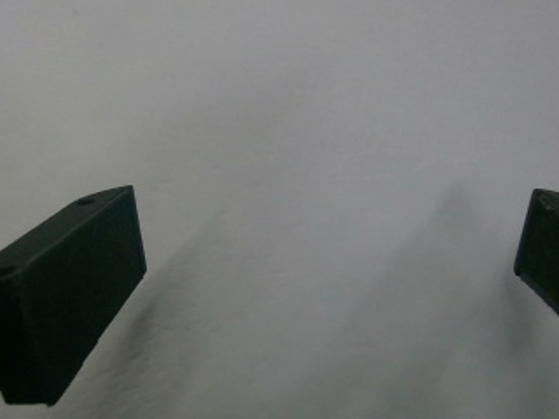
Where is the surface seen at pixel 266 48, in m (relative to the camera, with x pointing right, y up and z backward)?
(-0.005, 0.062, -0.146)

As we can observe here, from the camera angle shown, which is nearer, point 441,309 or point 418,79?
point 441,309

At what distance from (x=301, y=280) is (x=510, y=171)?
0.256 feet

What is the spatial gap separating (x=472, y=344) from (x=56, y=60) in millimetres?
172

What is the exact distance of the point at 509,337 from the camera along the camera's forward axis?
9.8 cm

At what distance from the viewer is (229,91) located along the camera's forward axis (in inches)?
5.44

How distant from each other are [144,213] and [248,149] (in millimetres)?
39

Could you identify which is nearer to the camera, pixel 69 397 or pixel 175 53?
pixel 69 397

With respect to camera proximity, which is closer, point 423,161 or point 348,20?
point 423,161

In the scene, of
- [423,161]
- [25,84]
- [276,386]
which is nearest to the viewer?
[276,386]

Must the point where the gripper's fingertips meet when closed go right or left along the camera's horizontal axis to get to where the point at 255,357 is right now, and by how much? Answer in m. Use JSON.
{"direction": "left", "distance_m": 0.024}

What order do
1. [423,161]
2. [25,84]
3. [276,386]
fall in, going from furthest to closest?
[25,84]
[423,161]
[276,386]

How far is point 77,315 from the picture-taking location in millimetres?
71

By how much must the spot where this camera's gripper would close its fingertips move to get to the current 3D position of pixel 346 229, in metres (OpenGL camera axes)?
(0.003, -0.004, -0.003)

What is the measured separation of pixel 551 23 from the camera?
144 mm

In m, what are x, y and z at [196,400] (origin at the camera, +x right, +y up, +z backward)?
(-0.021, -0.048, -0.097)

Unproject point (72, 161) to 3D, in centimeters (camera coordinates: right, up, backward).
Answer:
(-6.8, 1.6, -12.9)

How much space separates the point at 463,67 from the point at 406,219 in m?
0.069

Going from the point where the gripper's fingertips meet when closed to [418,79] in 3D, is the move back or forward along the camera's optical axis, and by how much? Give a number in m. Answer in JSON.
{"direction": "forward", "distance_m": 0.027}

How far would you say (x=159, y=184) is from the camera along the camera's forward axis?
0.406 ft

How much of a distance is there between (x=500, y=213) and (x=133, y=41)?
0.147 meters

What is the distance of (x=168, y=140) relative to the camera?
0.428 ft

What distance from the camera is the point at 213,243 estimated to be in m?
0.114

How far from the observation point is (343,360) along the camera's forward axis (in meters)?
0.098

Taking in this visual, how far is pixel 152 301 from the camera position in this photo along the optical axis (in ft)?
0.356

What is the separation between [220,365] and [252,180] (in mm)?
55

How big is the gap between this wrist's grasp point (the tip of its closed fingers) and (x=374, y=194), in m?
0.016
